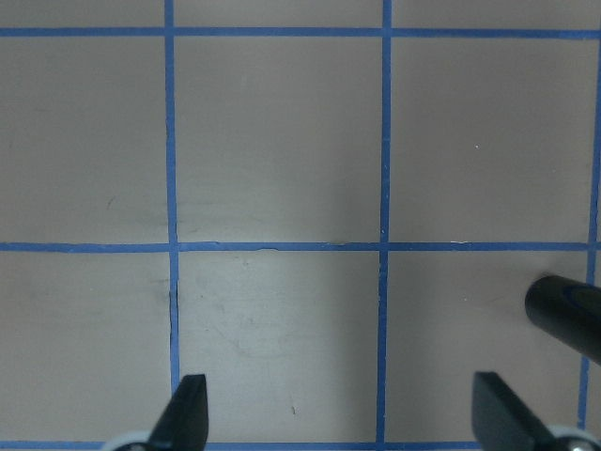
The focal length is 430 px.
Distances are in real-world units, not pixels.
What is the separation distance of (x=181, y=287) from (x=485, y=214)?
358 millimetres

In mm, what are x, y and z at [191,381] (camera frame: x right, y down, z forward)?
(-36, 50, 138)

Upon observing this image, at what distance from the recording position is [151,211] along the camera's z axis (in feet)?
1.613

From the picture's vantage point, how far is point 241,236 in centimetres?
49.5

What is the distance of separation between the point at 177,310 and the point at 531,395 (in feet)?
1.402

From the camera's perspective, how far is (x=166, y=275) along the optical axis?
0.497 m

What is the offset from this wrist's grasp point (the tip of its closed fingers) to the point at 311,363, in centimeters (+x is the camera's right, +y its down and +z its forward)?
(-0.4, 10.3, 34.6)

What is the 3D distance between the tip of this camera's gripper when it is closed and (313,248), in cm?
33.7

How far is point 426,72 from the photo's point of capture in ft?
1.581

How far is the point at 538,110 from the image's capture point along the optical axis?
1.593ft

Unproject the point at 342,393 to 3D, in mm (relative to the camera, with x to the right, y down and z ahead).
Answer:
(44, 198, 510)

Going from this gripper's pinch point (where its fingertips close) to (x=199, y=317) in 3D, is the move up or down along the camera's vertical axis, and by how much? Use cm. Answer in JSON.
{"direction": "down", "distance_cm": 4.8}

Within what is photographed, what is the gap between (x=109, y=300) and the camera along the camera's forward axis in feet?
1.637

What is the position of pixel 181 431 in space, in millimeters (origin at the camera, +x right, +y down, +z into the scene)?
(-33, 56, 116)

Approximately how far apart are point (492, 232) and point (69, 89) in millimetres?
501

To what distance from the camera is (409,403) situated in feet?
1.677

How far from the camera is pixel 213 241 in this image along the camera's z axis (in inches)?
19.48

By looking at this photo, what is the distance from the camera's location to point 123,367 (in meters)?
0.505

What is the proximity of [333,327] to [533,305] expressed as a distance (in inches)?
8.81

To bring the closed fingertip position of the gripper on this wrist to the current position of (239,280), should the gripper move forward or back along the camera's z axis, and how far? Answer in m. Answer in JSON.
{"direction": "forward", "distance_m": 0.338}

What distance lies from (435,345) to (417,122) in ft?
0.843

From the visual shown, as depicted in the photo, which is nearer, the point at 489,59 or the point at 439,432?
the point at 489,59
